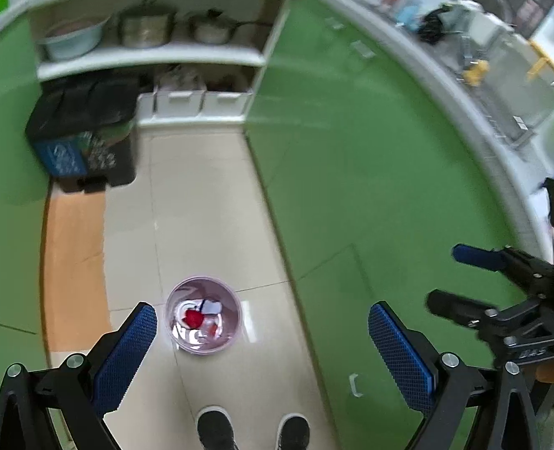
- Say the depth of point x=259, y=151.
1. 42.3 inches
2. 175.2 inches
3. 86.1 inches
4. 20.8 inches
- 1
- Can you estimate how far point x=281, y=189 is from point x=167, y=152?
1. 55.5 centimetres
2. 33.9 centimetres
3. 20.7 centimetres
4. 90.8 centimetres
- 1
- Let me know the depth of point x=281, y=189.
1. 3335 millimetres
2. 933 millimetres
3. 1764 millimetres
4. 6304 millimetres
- 2
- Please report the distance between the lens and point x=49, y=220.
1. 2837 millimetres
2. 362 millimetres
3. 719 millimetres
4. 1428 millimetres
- 3
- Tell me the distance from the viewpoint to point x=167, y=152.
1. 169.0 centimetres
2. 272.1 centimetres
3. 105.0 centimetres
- 3
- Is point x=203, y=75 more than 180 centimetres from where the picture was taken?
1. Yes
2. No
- 2
